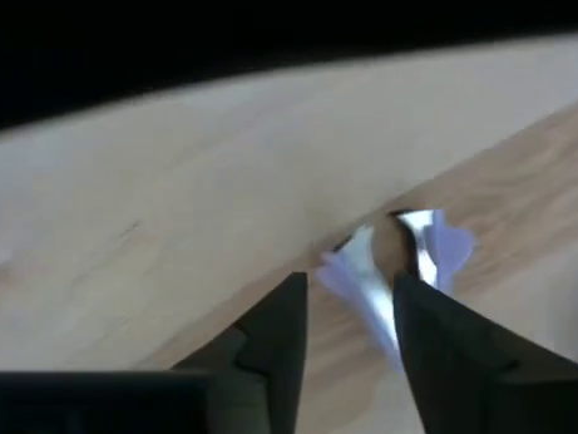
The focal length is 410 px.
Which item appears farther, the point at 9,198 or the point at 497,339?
the point at 9,198

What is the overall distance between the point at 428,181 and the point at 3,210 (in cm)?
14.2

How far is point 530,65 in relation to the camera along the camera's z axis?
133 millimetres

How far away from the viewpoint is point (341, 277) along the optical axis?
0.136 m

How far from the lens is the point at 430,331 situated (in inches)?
3.08

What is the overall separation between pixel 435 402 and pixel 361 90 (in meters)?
0.097

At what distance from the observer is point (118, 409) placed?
0.037m

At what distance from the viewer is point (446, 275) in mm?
139

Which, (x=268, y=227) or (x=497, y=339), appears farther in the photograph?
(x=268, y=227)

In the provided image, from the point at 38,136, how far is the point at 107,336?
0.071 meters

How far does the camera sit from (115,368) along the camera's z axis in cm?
14.7

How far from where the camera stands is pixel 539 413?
0.047m

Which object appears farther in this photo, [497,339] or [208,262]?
[208,262]

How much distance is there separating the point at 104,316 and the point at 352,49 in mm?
123

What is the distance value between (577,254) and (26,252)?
0.635 ft

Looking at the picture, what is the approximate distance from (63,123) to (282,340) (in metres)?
0.110

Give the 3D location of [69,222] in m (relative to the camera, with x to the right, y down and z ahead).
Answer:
(-0.073, 0.002, 0.139)

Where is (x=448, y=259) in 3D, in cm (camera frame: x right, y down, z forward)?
(5.6, 1.5, 13.8)

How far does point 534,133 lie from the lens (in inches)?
5.34

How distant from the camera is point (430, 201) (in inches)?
5.46

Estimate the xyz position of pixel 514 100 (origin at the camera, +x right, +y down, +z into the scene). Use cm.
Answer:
(7.8, -4.0, 13.4)
